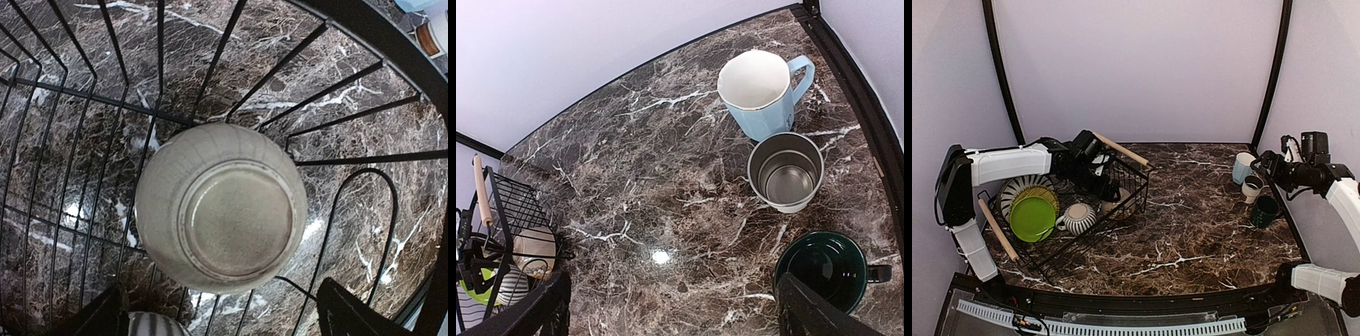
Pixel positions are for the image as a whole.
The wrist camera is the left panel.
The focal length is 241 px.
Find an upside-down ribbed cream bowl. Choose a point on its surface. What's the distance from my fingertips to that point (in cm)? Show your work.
Where the fingertips would meet: at (223, 295), depth ≈ 9.2 cm
Upside-down ribbed cream bowl: at (221, 210), depth ≈ 10.8 cm
Forward = object depth - fingertip depth = 10.8 - 9.2 = 1.6 cm
Right of the fingertips ≈ -0.1 cm
Down from the fingertips ≈ -3.5 cm
Total distance = sqrt(forward^2 + right^2 + down^2) = sqrt(1.6^2 + (-0.1)^2 + (-3.5)^2) = 3.8 cm
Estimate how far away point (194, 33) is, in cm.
19.6
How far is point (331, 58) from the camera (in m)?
0.230
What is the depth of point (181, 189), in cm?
10.6
